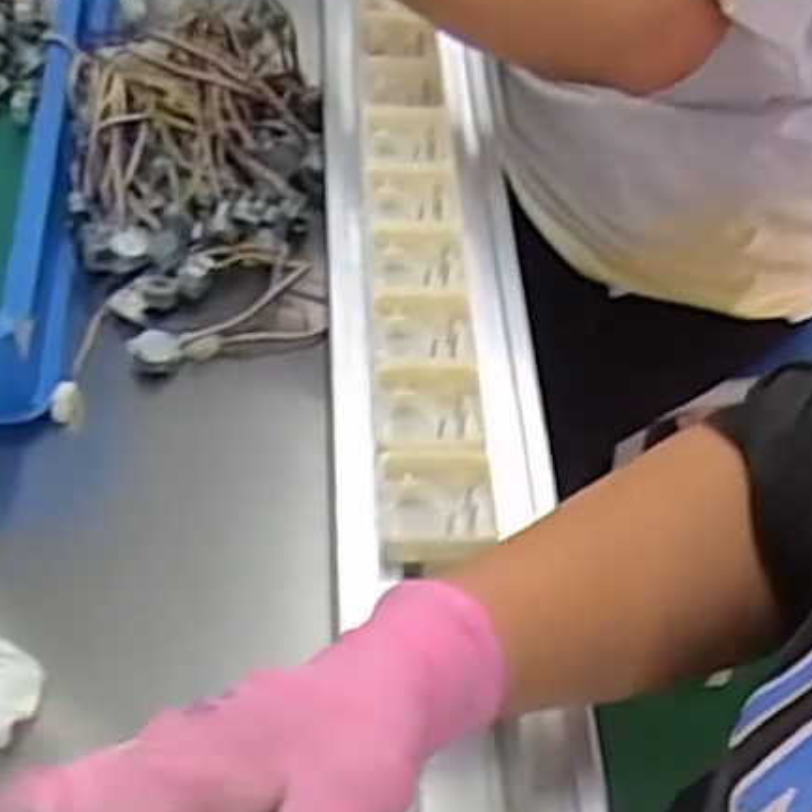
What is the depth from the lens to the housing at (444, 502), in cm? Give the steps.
Edge pixels: (377, 509), (494, 509)
True size across the line of sight ≈ 5.3 cm
Size in pixels = 494 − 377 = 117 px
Focal length ≈ 1140 px
Distance = focal length × true size / size in pixels = 1140 × 5.3 / 117 = 51.6 cm
